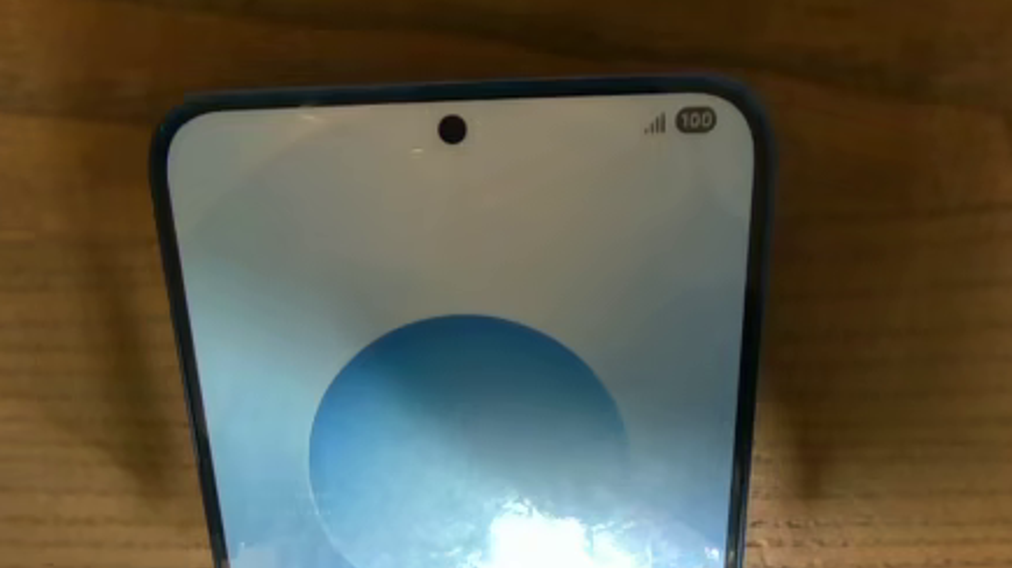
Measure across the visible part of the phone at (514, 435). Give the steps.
True size ≈ 7.5 cm
Edge pixels: (194, 435), (750, 435)
Apparent size = 750 − 194 = 556 px
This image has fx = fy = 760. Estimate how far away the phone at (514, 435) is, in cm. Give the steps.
Distance = focal length × true size / apparent size = 760 × 7.5 / 556 = 10.3 cm
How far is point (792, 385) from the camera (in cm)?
10.6
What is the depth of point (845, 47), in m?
0.09
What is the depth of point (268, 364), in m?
0.10
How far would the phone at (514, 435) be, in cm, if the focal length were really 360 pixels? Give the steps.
Distance = focal length × true size / apparent size = 360 × 7.5 / 556 = 4.9 cm
